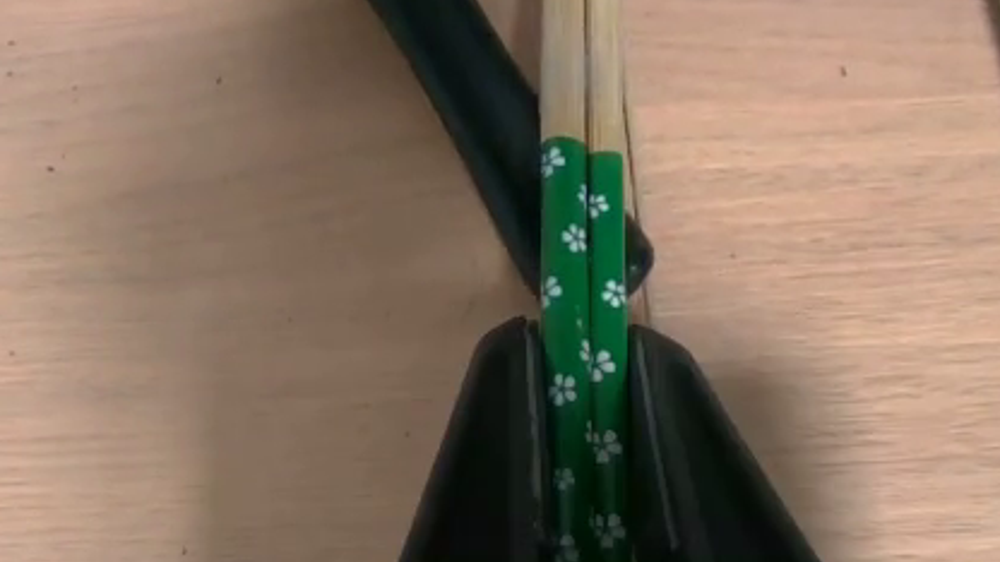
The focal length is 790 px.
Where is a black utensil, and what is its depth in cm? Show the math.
Pixel: (443, 85)
Opposite edges: (435, 107), (512, 58)
Size in pixels = √((512 − 435)² + (107 − 58)²) = 91 px
True size ≈ 1.8 cm
Depth = focal length × true size ÷ size in pixels = 790 × 1.8 ÷ 91 = 15.6 cm
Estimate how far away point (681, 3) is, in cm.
17.4
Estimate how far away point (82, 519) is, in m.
0.141
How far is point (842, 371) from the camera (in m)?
0.146
